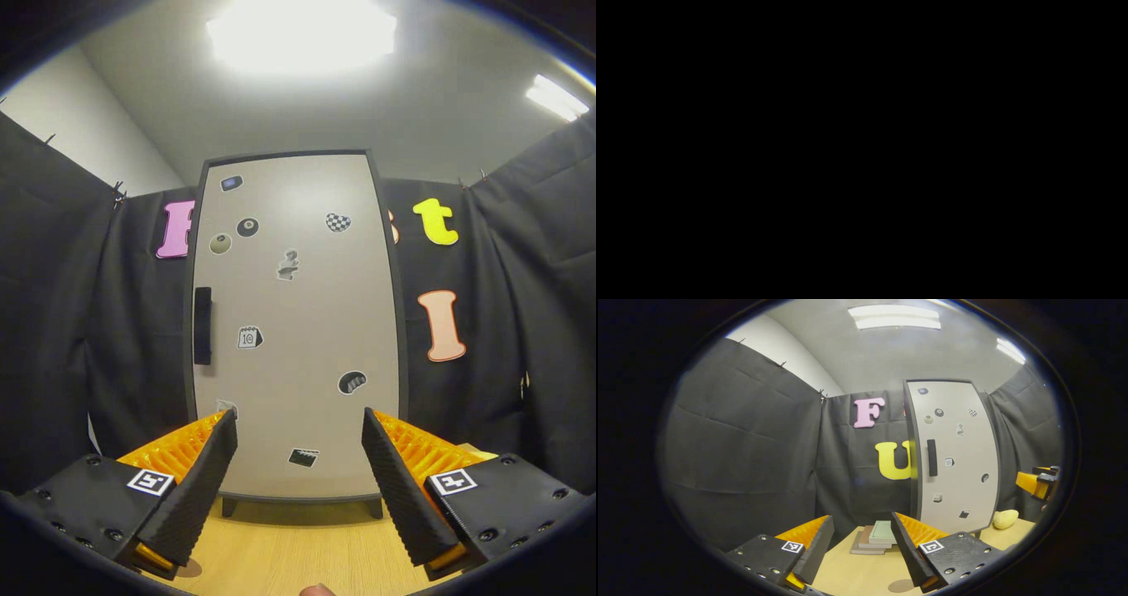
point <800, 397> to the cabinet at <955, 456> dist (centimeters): 122.3
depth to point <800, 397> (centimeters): 102.6
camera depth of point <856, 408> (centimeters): 123.8
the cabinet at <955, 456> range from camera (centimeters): 40.9
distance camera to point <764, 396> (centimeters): 65.2
